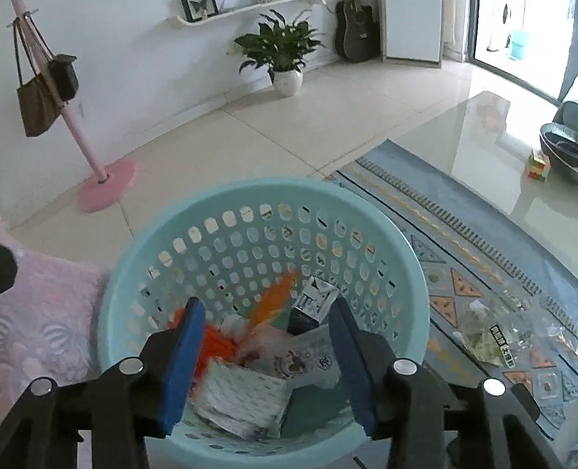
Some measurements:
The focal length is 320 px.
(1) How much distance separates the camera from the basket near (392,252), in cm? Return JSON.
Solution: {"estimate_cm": 25}
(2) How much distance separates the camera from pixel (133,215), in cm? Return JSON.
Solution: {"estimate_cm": 127}
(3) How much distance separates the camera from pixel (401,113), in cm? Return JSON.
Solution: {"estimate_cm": 159}
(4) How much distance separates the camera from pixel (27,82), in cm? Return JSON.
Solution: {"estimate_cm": 93}
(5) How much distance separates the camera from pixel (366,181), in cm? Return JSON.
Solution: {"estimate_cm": 68}
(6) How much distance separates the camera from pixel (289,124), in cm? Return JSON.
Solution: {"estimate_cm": 159}
